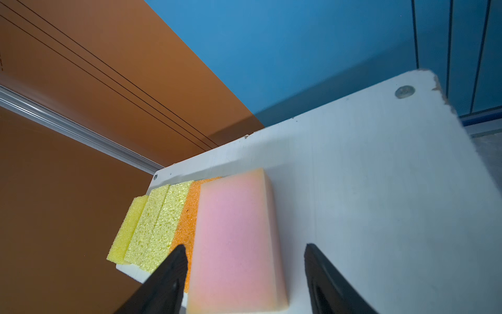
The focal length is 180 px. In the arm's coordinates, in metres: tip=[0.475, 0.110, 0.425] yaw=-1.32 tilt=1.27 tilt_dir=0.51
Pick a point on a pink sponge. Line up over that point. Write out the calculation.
Pink sponge: at (238, 277)
Where the gripper would land: (299, 269)
Offset right in the picture ≈ -0.038 m
Offset up in the picture ≈ -0.005 m
Picture right, in the arm's axes = (cos(yaw), sin(yaw)) = (cos(-1.32), sin(-1.32)) = (0.248, -0.969)
Picture up, in the arm's axes = (-sin(yaw), cos(yaw)) = (0.969, 0.248)
Move = offset right × picture right + offset up × picture up = -0.038 × (0.248, -0.969) + (-0.005) × (0.969, 0.248) = (-0.014, 0.036) m
Target = tip + move = (0.475, 0.110) + (-0.014, 0.036) = (0.461, 0.146) m
Length of the move = √((-0.014)² + 0.036²) = 0.039 m
Lined up to begin with (within 0.02 m)? 0.039 ≥ 0.02, so no
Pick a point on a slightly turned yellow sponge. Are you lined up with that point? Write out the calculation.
Slightly turned yellow sponge: at (124, 236)
Where the gripper would land: (299, 269)
Offset right in the picture ≈ -0.333 m
Offset up in the picture ≈ 0.082 m
Picture right, in the arm's axes = (cos(yaw), sin(yaw)) = (cos(-1.32), sin(-1.32)) = (0.248, -0.969)
Picture up, in the arm's axes = (-sin(yaw), cos(yaw)) = (0.969, 0.248)
Move = offset right × picture right + offset up × picture up = -0.333 × (0.248, -0.969) + 0.082 × (0.969, 0.248) = (-0.003, 0.343) m
Target = tip + move = (0.475, 0.110) + (-0.003, 0.343) = (0.472, 0.453) m
Length of the move = √((-0.003)² + 0.343²) = 0.343 m
Lined up (within 0.02 m)? 0.343 ≥ 0.02, so no
